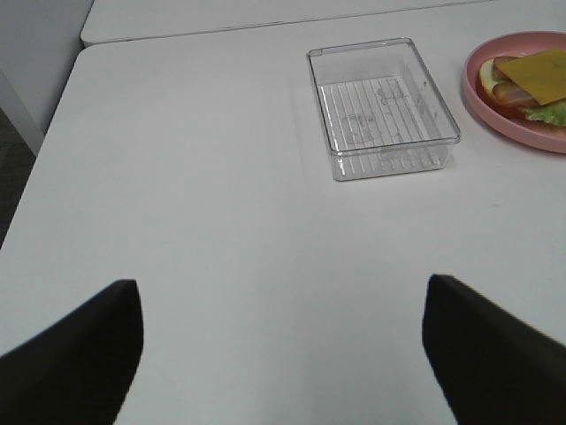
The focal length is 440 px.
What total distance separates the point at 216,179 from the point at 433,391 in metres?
0.297

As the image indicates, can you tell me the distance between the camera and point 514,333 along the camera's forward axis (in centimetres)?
8.7

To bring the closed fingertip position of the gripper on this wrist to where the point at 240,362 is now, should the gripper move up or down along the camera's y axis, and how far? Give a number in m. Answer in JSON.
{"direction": "down", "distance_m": 0.106}

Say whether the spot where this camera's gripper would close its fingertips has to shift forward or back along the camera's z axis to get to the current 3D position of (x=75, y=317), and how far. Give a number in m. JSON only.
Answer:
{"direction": "back", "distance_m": 0.026}

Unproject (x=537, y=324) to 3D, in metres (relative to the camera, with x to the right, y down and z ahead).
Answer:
(0.208, 0.107, 0.359)

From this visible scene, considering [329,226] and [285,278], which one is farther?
[329,226]

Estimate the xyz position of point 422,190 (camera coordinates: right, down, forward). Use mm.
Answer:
(148, -2, 460)

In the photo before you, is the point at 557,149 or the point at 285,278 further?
the point at 557,149

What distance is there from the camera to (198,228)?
0.448 meters

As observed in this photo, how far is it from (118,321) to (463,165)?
44.9cm

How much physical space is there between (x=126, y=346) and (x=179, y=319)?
0.290 m

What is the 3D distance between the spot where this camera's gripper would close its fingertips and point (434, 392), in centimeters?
26.7

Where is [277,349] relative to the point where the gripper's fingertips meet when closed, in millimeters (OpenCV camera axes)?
(-3, 97, 240)

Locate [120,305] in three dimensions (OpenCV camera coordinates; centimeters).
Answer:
(-3.8, 2.7, 10.5)

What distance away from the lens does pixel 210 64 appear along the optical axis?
64.0 centimetres

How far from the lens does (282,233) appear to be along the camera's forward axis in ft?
1.432

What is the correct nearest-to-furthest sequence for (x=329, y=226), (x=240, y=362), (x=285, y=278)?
1. (x=240, y=362)
2. (x=285, y=278)
3. (x=329, y=226)

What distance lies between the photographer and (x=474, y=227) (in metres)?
0.425

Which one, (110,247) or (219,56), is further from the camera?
(219,56)

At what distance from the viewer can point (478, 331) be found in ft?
0.304

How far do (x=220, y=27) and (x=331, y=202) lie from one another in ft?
1.312

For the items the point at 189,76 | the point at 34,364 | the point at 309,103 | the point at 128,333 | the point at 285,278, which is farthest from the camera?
the point at 189,76

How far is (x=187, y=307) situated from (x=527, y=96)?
425 mm

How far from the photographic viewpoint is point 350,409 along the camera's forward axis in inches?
12.89

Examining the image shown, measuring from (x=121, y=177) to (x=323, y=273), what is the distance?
261 mm

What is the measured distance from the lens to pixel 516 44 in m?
0.580

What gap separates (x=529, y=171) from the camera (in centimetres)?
46.7
